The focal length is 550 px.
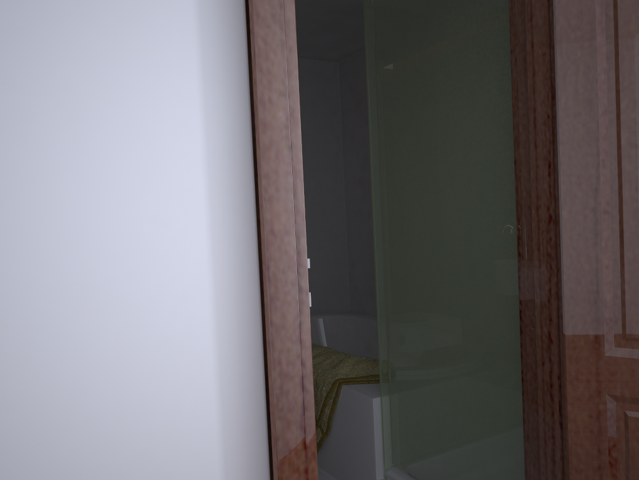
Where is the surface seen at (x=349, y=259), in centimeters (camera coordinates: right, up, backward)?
(23, -15, -419)

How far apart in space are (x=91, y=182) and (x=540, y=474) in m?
1.28

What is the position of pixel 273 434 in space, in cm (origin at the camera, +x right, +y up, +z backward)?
(-8, -33, -94)

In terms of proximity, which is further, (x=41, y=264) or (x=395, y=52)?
(x=395, y=52)

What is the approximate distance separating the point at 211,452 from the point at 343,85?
3.54m

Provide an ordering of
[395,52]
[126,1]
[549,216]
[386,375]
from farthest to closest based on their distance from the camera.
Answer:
1. [386,375]
2. [395,52]
3. [549,216]
4. [126,1]

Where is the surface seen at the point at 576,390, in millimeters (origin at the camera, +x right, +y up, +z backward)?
(603, -354, -1299)

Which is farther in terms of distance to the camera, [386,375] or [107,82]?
[386,375]

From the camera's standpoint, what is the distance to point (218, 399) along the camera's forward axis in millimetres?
937

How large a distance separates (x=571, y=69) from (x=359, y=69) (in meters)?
2.80

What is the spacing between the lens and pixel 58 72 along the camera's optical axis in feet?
2.65

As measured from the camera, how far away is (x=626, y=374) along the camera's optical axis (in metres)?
1.24

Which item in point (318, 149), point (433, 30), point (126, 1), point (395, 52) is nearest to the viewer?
point (126, 1)

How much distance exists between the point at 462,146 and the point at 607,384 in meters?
0.82

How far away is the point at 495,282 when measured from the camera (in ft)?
5.49

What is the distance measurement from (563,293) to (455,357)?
0.60m

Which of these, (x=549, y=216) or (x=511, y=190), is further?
(x=511, y=190)

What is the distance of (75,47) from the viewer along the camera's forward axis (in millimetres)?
820

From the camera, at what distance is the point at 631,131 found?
47.5 inches

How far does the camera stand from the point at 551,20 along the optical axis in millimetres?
1318

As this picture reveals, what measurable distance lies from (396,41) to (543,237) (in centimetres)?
100

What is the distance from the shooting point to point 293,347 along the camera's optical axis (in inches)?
37.3

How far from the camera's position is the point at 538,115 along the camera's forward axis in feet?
4.45
